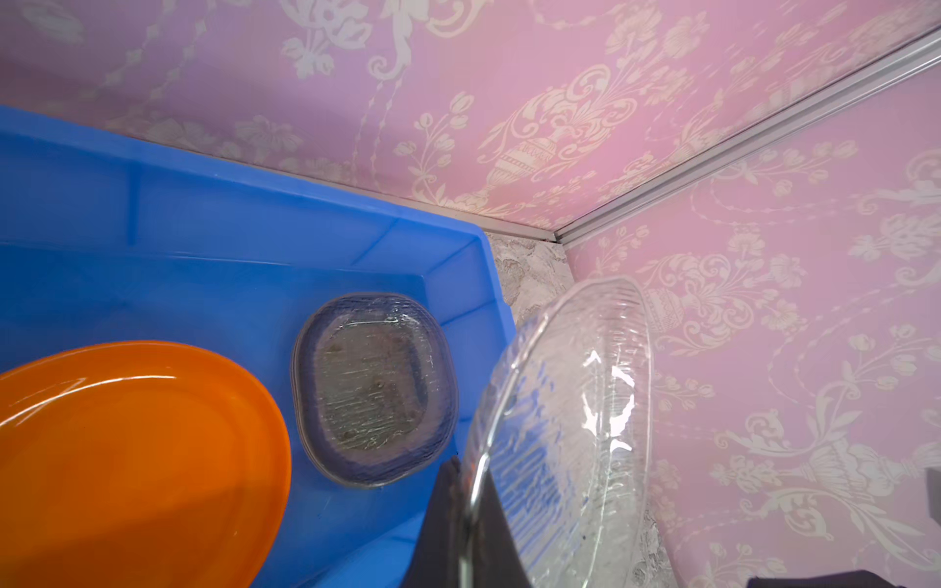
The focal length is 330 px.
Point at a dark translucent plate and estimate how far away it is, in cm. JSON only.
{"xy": [374, 382], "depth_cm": 28.8}
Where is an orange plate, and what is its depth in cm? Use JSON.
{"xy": [145, 450], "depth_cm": 18.0}
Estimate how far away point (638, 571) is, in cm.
50.0
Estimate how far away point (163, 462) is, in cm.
18.4
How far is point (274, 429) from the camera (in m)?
0.215
